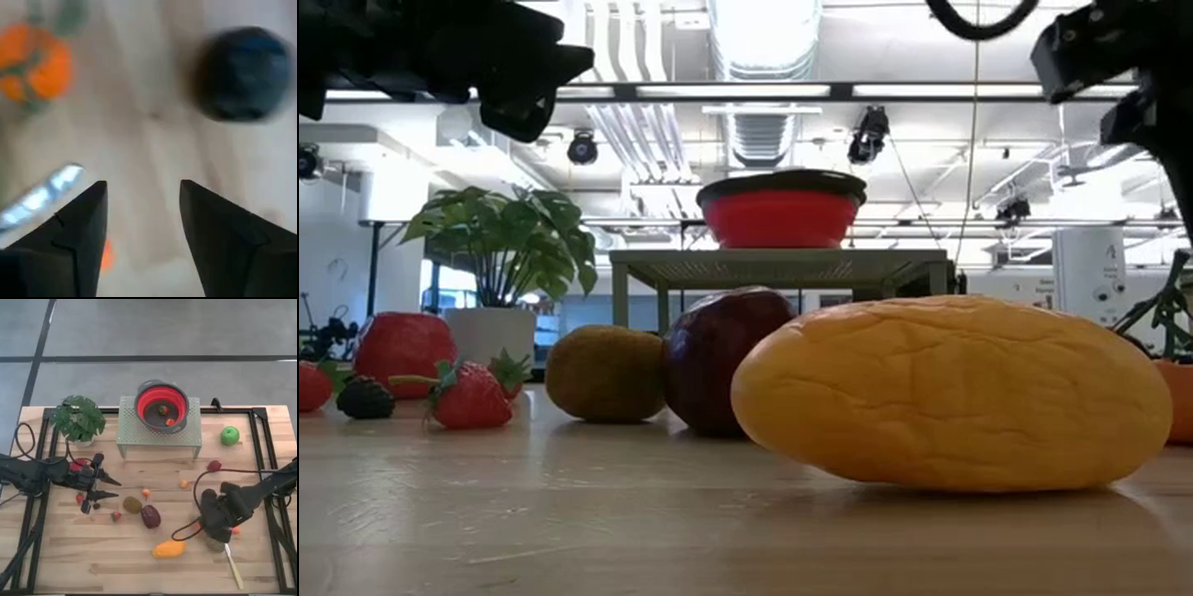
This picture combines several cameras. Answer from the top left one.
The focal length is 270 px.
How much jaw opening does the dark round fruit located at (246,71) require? I'd estimate 5.5cm.
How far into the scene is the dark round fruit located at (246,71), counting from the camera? Roughly 13.9cm from the viewpoint.
